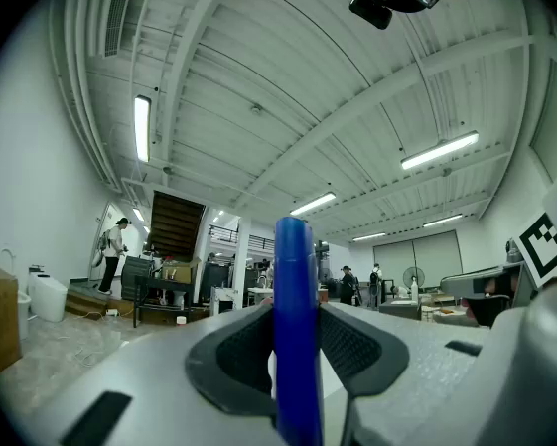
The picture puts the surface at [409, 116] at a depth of 125 cm.
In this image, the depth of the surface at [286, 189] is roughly 321 cm.
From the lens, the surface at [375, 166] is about 220 cm away.
